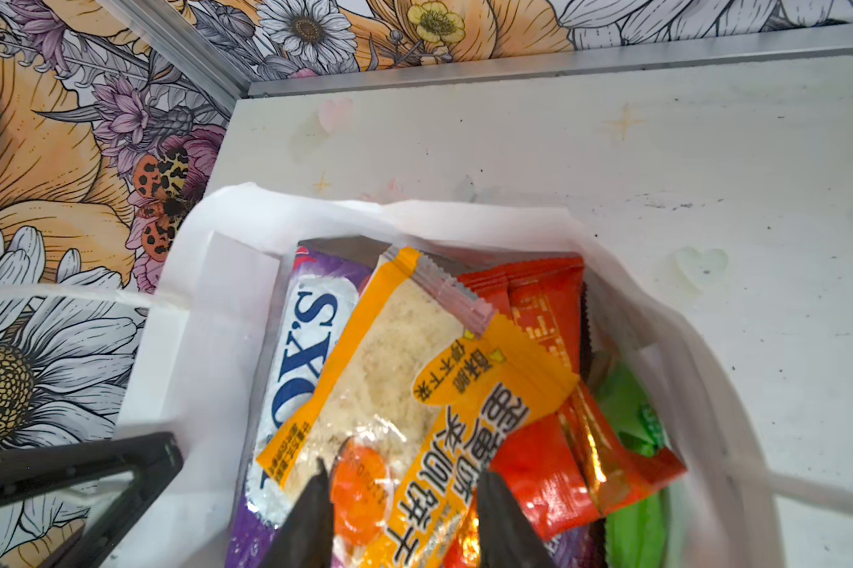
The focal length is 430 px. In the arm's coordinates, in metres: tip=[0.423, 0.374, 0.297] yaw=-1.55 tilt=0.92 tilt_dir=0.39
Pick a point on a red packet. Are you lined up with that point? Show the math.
Red packet: pixel (538, 310)
Where the gripper would land, going straight down: (457, 479)
Offset right in the picture ≈ 0.028 m
Offset up in the picture ≈ 0.047 m
Picture right, in the arm's axes = (cos(yaw), sin(yaw)) = (cos(-1.55), sin(-1.55)) = (0.021, -1.000)
Picture up, in the arm's axes = (-sin(yaw), cos(yaw)) = (1.000, 0.021)
Move = offset right × picture right + offset up × picture up = 0.028 × (0.021, -1.000) + 0.047 × (1.000, 0.021) = (0.048, -0.027) m
New position = tip + move = (0.423, 0.374) + (0.048, -0.027) = (0.471, 0.347) m
Distance to move = √(0.048² + (-0.027)²) = 0.055 m
Lined up (within 0.02 m)? 0.055 ≥ 0.02, so no
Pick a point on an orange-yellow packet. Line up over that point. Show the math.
Orange-yellow packet: pixel (399, 397)
Where the gripper would land, going straight down: (457, 479)
Offset right in the picture ≈ -0.018 m
Offset up in the picture ≈ 0.022 m
Picture right, in the arm's axes = (cos(yaw), sin(yaw)) = (cos(-1.55), sin(-1.55)) = (0.021, -1.000)
Picture up, in the arm's axes = (-sin(yaw), cos(yaw)) = (1.000, 0.021)
Move = offset right × picture right + offset up × picture up = -0.018 × (0.021, -1.000) + 0.022 × (1.000, 0.021) = (0.022, 0.018) m
New position = tip + move = (0.423, 0.374) + (0.022, 0.018) = (0.445, 0.392) m
Distance to move = √(0.022² + 0.018²) = 0.028 m
Lined up before the move (within 0.02 m)? 0.028 ≥ 0.02, so no
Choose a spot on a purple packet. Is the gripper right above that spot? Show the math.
Purple packet: pixel (332, 271)
Where the gripper would land, going straight down: (457, 479)
Offset right in the picture ≈ -0.058 m
Offset up in the picture ≈ 0.074 m
Picture right, in the arm's axes = (cos(yaw), sin(yaw)) = (cos(-1.55), sin(-1.55)) = (0.021, -1.000)
Picture up, in the arm's axes = (-sin(yaw), cos(yaw)) = (1.000, 0.021)
Move = offset right × picture right + offset up × picture up = -0.058 × (0.021, -1.000) + 0.074 × (1.000, 0.021) = (0.073, 0.060) m
New position = tip + move = (0.423, 0.374) + (0.073, 0.060) = (0.496, 0.434) m
Distance to move = √(0.073² + 0.060²) = 0.094 m
Lined up (within 0.02 m)? 0.094 ≥ 0.02, so no
